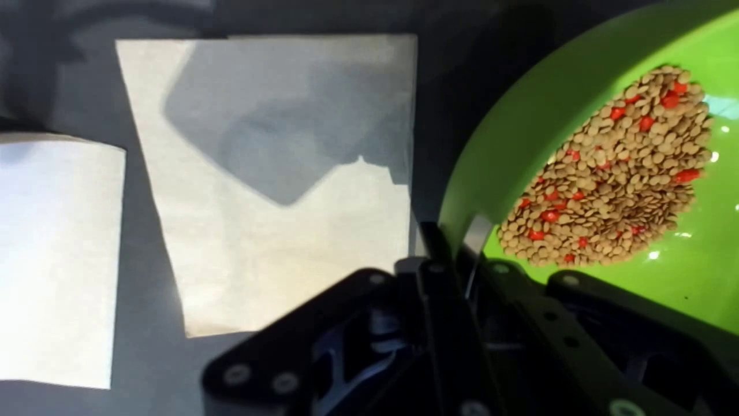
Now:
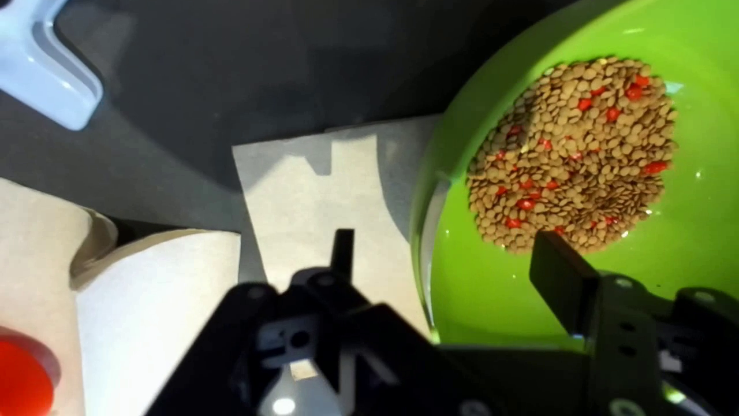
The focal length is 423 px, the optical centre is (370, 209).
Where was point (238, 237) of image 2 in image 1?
[122, 153]
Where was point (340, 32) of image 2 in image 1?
out of view
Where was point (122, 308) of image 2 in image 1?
out of view
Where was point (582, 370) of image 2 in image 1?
on the gripper
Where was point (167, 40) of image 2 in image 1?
out of view
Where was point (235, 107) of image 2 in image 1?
out of view
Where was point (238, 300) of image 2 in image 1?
on the gripper
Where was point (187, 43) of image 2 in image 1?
out of view
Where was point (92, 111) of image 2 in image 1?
out of view
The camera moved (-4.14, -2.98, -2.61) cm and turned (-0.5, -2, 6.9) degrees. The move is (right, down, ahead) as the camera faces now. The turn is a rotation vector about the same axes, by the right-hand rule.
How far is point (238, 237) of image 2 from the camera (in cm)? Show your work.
In image 1: (122, 153)
Lens distortion: small
With the camera's turn undone = (122, 153) rotated by (0.5, 2, -6.9) degrees = (136, 179)
Parallax in x = 136 - 238 = -102 px
Pixels from centre = 136 - 370 = -234 px
Depth = (focal length * move right - pixels from centre * move ahead) / parallax = (423 * (-4.14) - (-234) * (-2.61)) / (-102) = (-1751.22 - 610.74) / (-102) = -2361.96 / (-102) = 23.2 cm
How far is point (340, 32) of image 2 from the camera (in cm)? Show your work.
In image 1: out of view, so can't triangulate
Estimated depth ~ 19.4 cm
